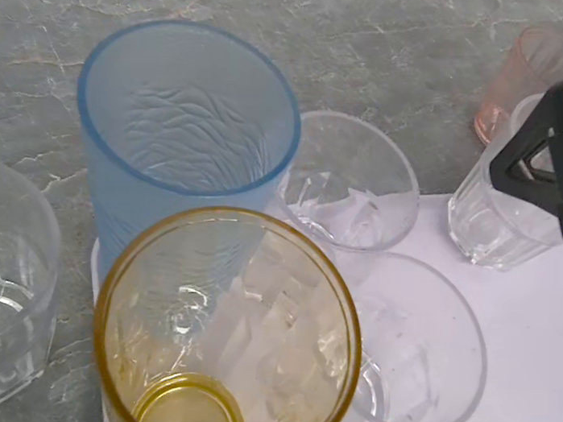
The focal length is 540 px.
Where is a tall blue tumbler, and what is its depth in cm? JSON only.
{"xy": [217, 113], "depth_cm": 24.5}
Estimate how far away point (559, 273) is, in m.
0.423
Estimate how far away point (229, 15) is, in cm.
45.1
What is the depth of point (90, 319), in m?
0.299
